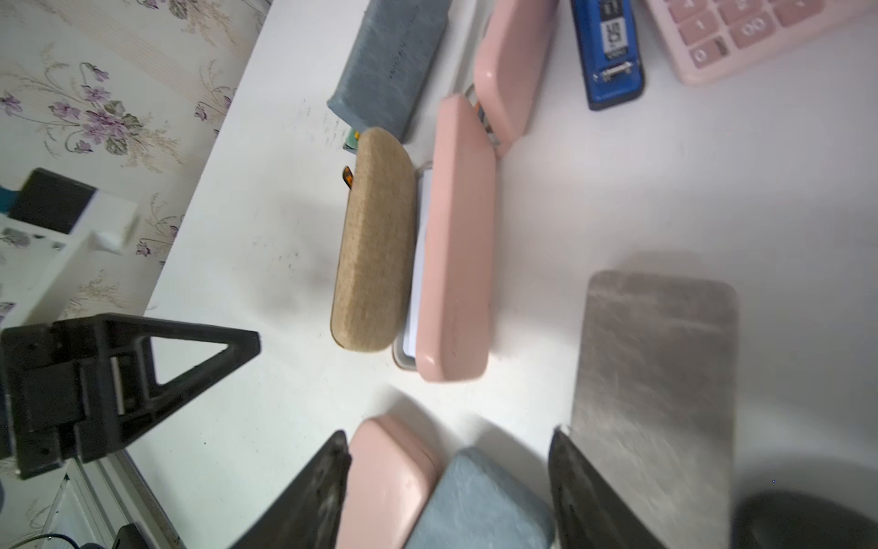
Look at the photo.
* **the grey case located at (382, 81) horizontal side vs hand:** left
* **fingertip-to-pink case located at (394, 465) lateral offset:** 1 in to the left
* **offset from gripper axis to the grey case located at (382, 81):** 2 in to the left and 4 in up
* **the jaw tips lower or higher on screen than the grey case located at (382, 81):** lower
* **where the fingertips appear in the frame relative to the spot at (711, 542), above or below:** above
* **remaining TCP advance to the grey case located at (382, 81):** 10 in
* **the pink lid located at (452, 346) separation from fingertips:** 3 in
